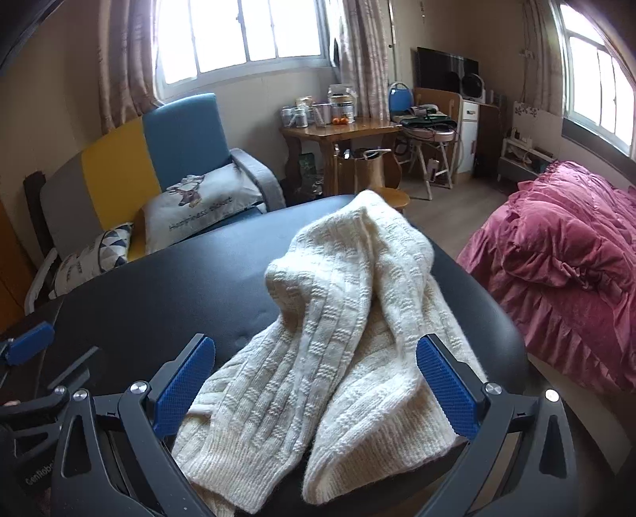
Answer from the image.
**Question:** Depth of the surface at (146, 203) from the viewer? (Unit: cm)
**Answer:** Approximately 91.9 cm.

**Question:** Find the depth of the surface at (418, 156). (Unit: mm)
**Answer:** It's about 1437 mm away.

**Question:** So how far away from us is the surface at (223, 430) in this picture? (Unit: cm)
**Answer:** Maybe 17.7 cm.

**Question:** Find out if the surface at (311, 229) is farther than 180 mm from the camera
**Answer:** Yes.

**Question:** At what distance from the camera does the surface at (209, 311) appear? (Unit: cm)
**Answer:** About 33.9 cm from the camera.

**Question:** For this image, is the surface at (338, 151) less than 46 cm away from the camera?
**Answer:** No.

